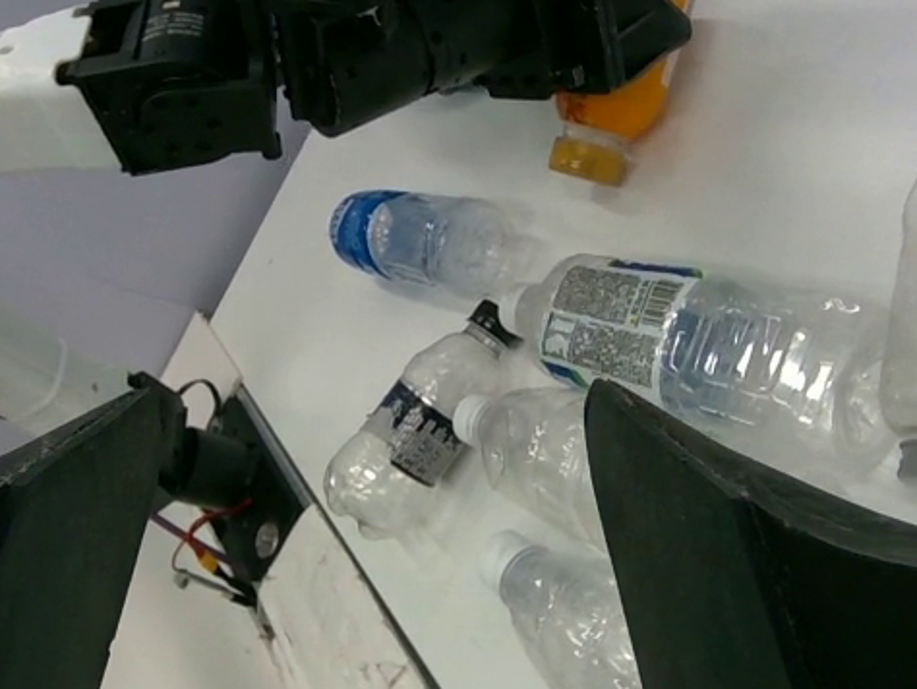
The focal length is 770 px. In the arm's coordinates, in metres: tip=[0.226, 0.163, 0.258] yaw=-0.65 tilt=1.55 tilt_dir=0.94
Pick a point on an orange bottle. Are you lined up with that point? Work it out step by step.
Orange bottle: pixel (604, 124)
Going straight down, the gripper lands at: (876, 623)
Offset right in the picture ≈ -0.026 m
Offset up in the picture ≈ 0.259 m
Picture right, in the arm's axes = (cos(yaw), sin(yaw)) = (cos(-0.65), sin(-0.65)) = (0.796, -0.605)
Picture up, in the arm's axes = (-sin(yaw), cos(yaw)) = (0.605, 0.796)
Move = offset right * picture right + offset up * picture up = -0.026 * (0.796, -0.605) + 0.259 * (0.605, 0.796) = (0.136, 0.222) m
New position = tip + move = (0.226, 0.163) + (0.136, 0.222) = (0.362, 0.385) m
Length of the move = sqrt(0.136^2 + 0.222^2) = 0.260 m
Lined up (within 0.02 m)? 0.260 >= 0.02, so no
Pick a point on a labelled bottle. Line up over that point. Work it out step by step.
Labelled bottle: pixel (382, 477)
Going straight down, the gripper lands at: (876, 623)
Offset right in the picture ≈ -0.213 m
Offset up in the picture ≈ 0.116 m
Picture right, in the arm's axes = (cos(yaw), sin(yaw)) = (cos(-0.65), sin(-0.65)) = (0.796, -0.605)
Picture up, in the arm's axes = (-sin(yaw), cos(yaw)) = (0.605, 0.796)
Move = offset right * picture right + offset up * picture up = -0.213 * (0.796, -0.605) + 0.116 * (0.605, 0.796) = (-0.099, 0.221) m
New position = tip + move = (0.226, 0.163) + (-0.099, 0.221) = (0.127, 0.384) m
Length of the move = sqrt((-0.099)^2 + 0.221^2) = 0.242 m
Lined up before the move (within 0.02 m)? 0.242 >= 0.02, so no
